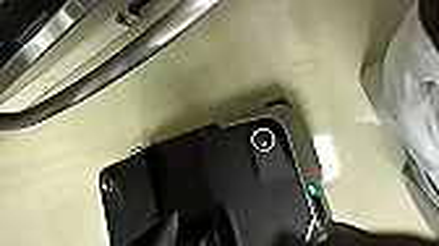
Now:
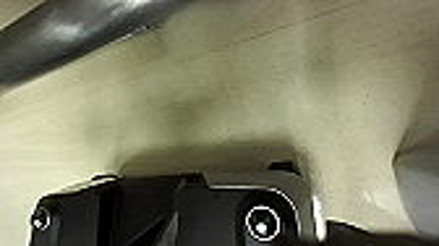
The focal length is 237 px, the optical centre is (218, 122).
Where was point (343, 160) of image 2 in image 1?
[323, 88]
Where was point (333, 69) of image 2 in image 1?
[301, 15]
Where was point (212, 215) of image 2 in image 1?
[229, 145]
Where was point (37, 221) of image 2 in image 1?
[104, 184]
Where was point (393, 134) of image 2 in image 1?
[357, 57]
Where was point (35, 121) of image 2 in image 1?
[67, 122]
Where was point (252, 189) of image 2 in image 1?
[252, 121]
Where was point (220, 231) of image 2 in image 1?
[237, 153]
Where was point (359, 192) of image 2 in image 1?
[338, 109]
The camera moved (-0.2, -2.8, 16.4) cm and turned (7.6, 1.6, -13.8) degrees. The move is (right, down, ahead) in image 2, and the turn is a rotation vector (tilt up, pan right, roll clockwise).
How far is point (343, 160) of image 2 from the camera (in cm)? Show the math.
Match in image 1: (323, 88)
Lens distortion: small
With the camera's turn undone = (323, 88) rotated by (-7.6, -1.6, 13.8) degrees = (316, 144)
Shift in x = 316 - 343 = -27 px
Pixels from centre = 316 - 218 = 98 px
Depth = (focal length * move right - pixels from centre * move ahead) / shift = (237 * (-0.2) - 98 * 16.4) / (-27) = (-47.4 - 1607.2) / (-27) = -1654.6 / (-27) = 61.3 cm
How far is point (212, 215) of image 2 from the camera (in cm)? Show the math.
Match in image 1: (229, 145)
Lens distortion: small
With the camera's turn undone = (229, 145) rotated by (-7.6, -1.6, 13.8) degrees = (213, 178)
Shift in y = 178 - 215 = -37 px
Pixels from centre = 178 - 122 = 56 px
Depth = (focal length * move down - pixels from centre * move ahead) / shift = (237 * (-2.8) - 56 * 16.4) / (-37) = (-663.6 - 918.4) / (-37) = -1582 / (-37) = 42.8 cm
